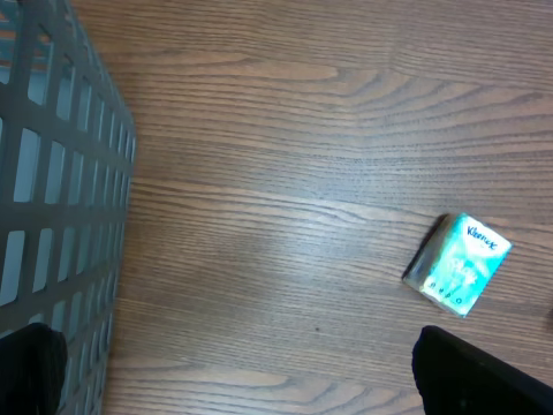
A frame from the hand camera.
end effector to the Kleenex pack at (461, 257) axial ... 187 mm
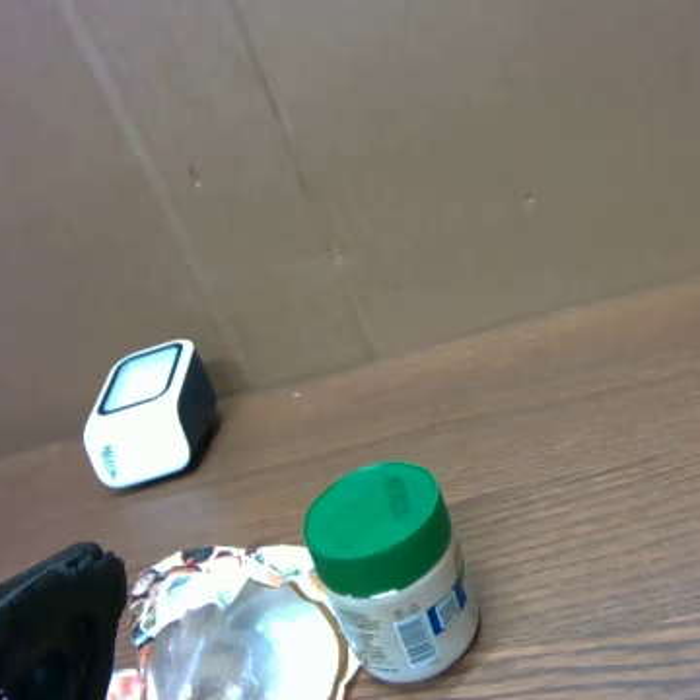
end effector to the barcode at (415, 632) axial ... 131 mm
